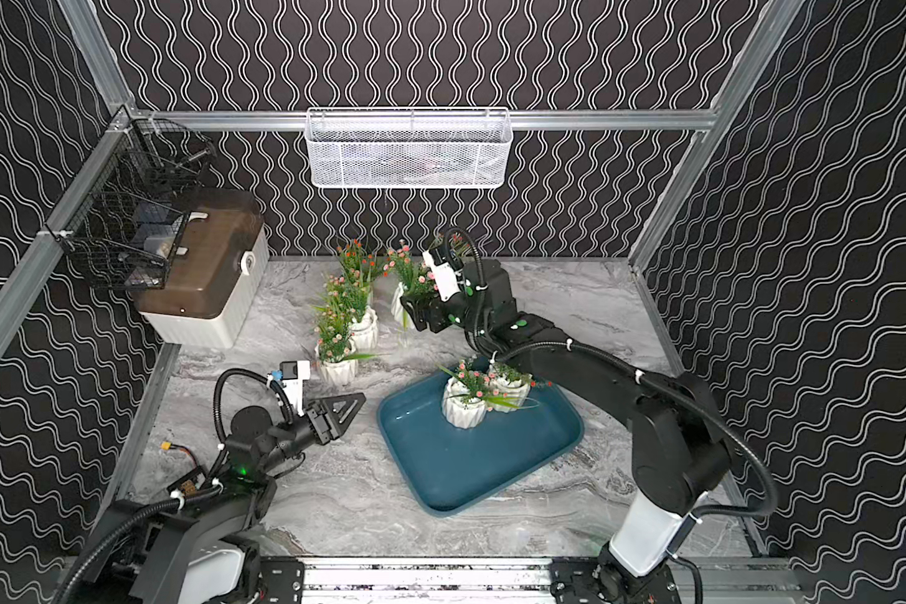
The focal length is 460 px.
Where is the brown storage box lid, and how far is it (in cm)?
(213, 246), 96.9 cm
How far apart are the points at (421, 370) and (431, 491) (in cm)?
25.9
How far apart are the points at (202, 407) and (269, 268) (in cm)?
40.1
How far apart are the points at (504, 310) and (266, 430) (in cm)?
38.6
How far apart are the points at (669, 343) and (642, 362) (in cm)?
15.2
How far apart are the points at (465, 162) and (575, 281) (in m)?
0.44
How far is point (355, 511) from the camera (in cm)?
83.4
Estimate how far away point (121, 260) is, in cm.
82.7
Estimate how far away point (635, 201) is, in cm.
112.6
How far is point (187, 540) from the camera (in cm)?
45.5
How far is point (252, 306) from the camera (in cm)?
112.3
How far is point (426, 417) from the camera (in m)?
0.94
